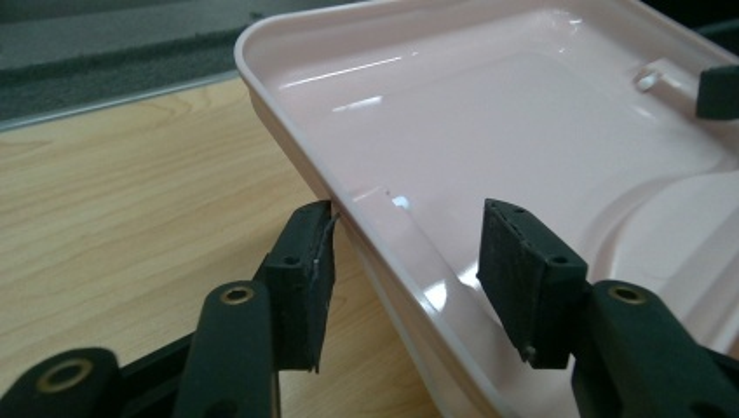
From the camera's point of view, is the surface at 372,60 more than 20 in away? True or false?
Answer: false
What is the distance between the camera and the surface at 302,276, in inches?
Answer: 2.8 in
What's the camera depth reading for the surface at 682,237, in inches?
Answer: 6.4 in
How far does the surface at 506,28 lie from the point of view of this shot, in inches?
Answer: 9.0 in
